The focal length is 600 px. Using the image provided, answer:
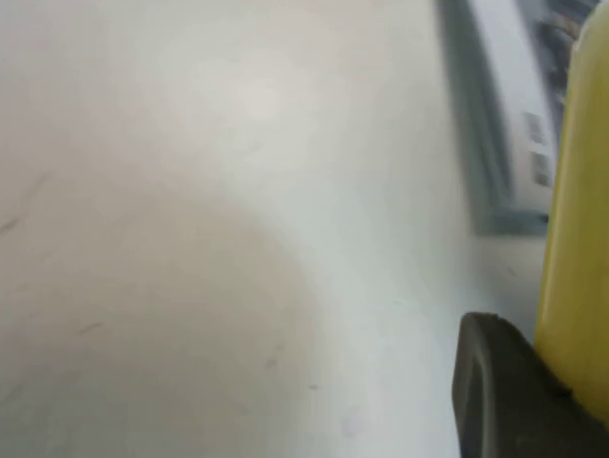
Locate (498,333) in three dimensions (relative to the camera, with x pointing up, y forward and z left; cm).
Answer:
(-1.8, 10.4, -3.3)

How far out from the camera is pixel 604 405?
3.58 inches

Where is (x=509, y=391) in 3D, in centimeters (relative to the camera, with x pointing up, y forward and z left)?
(-2.2, 8.3, -2.8)

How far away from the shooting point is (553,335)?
0.321ft

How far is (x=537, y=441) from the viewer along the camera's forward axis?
70 mm

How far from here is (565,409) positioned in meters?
0.079

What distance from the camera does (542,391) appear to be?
0.084 m

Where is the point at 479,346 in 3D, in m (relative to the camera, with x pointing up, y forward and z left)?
(-0.019, 0.099, -0.029)

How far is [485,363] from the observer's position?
0.305 feet

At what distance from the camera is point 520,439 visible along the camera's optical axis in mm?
71

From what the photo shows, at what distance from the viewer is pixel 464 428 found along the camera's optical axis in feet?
0.351

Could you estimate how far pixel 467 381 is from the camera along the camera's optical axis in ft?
0.347

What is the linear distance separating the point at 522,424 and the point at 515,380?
13 mm
